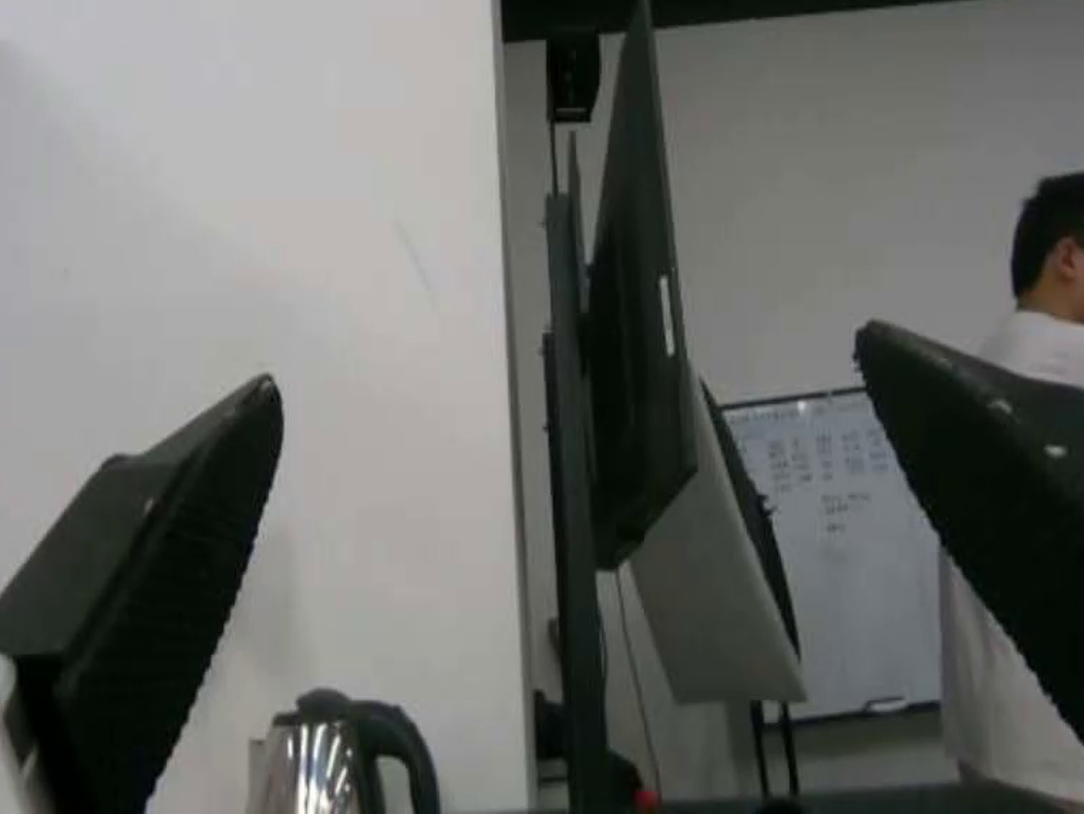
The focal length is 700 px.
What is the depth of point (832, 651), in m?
2.517
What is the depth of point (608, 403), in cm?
115.6
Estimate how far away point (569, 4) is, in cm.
368.4
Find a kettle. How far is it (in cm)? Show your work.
Location: (320, 752)
Endpoints: (259, 752), (428, 752)
Apparent size = 428 - 259 = 169 px
True size: about 17.8 cm
Depth = focal length * true size / apparent size = 700 * 17.8 / 169 = 73.7 cm
